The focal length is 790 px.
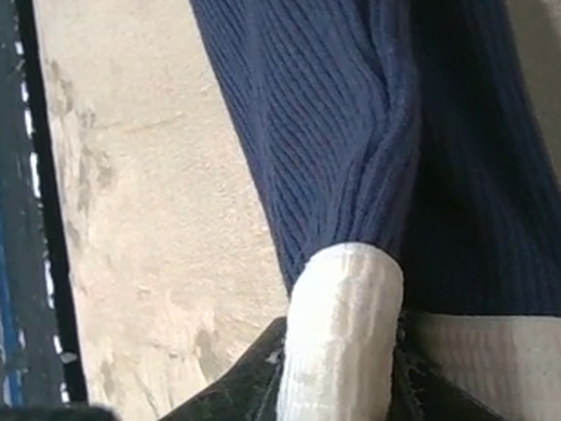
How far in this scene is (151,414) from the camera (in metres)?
0.261

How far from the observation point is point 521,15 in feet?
0.402

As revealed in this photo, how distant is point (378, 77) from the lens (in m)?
0.112

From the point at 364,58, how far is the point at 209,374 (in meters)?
0.134

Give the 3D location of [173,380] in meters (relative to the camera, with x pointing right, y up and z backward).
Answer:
(-0.031, -0.050, -0.245)

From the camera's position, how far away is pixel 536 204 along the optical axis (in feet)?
0.383

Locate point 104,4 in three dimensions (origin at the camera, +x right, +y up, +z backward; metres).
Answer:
(-0.060, 0.071, -0.271)

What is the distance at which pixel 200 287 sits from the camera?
0.739 ft

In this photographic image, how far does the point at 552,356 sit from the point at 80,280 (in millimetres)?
227

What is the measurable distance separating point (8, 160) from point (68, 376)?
10.6 cm

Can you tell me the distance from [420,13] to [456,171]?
0.091 ft

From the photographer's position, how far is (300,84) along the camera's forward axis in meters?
0.124

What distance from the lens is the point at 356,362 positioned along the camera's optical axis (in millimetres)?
93

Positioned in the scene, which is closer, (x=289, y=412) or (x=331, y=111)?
(x=289, y=412)

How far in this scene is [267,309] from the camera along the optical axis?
0.197 metres

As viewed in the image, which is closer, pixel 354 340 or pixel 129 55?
pixel 354 340

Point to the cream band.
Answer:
[340,327]

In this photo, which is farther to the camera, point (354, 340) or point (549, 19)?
point (549, 19)
